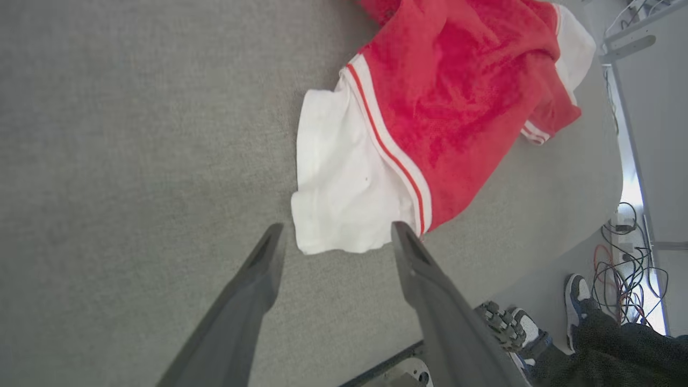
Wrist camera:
The camera is separated from the spot at (363, 223) by 0.20 metres.
Comparing the spot at (478, 252) and the spot at (412, 239), the smaller distance from the camera belongs to the spot at (412, 239).
The nearer to the camera, of the spot at (457, 102) and the spot at (586, 171), is the spot at (457, 102).
The distance between the lens and the spot at (482, 37) is 0.22 metres.
